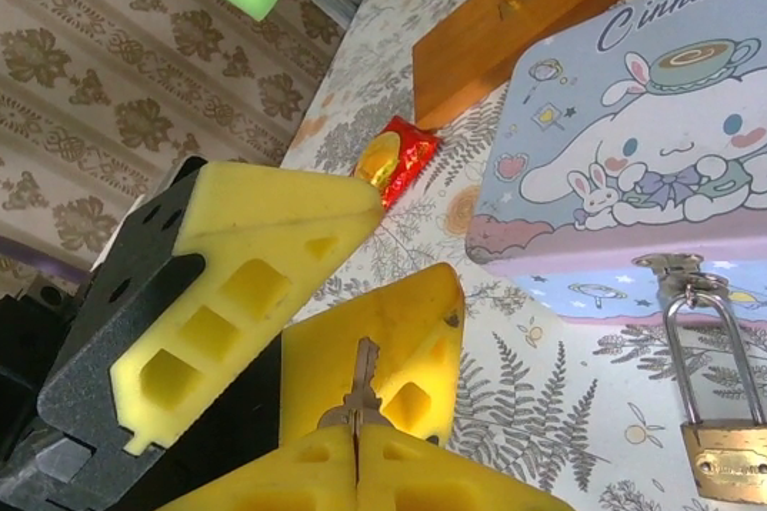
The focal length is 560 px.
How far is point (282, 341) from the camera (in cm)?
16.1
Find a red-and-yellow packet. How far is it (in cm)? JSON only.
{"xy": [394, 157], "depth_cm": 46.0}
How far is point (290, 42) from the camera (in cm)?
80.1
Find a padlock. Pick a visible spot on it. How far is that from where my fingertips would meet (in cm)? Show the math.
Where the fingertips would meet: at (356, 456), depth ~ 9.3 cm
Padlock: at (740, 461), depth ~ 18.6 cm
Forward = object depth - fingertip depth = 18.6 - 9.3 = 9.3 cm
Right of the fingertips ~ 13.1 cm
Down from the fingertips ~ 3.8 cm
Straight-line distance = sqrt(forward**2 + right**2 + down**2) = sqrt(9.3**2 + 13.1**2 + 3.8**2) = 16.5 cm
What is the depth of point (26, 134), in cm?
61.7
